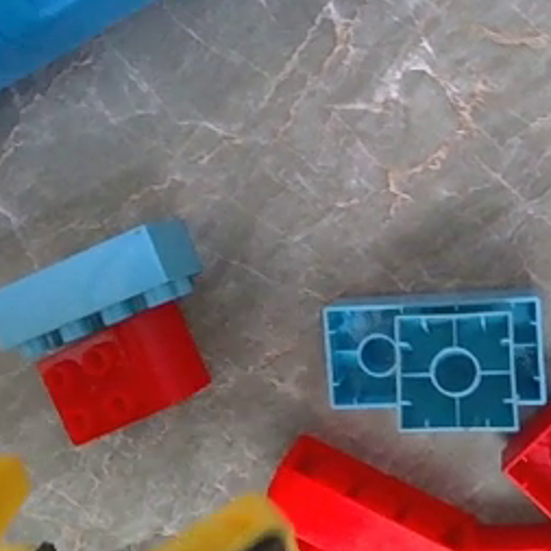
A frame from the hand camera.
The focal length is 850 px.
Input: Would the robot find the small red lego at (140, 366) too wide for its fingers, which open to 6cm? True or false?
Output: False.
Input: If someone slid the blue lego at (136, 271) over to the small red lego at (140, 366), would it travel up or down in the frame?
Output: Down.
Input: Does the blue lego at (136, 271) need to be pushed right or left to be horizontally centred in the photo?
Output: Right.
